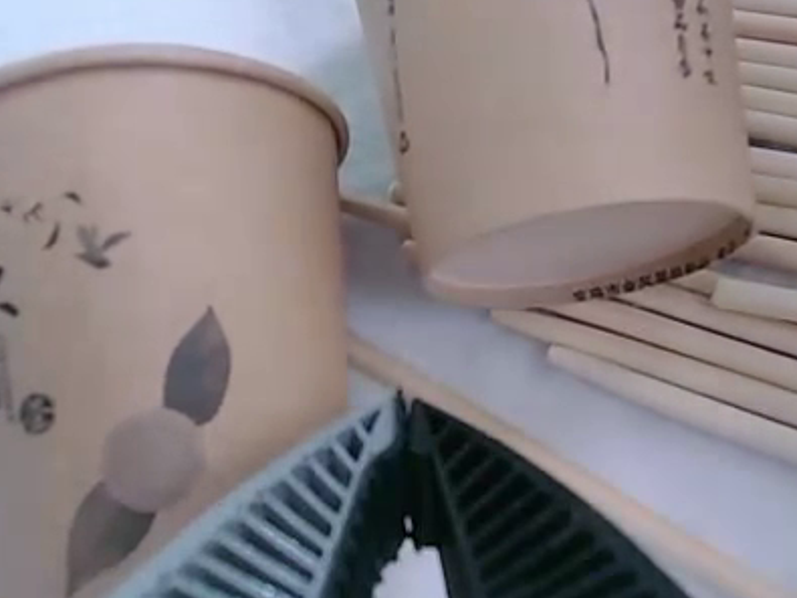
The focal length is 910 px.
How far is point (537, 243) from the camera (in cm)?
12.8
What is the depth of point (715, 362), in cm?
15.6
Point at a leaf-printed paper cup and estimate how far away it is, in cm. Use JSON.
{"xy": [120, 346], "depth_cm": 12.7}
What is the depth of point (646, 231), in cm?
12.9
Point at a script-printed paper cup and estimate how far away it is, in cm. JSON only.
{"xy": [561, 23], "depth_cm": 11.8}
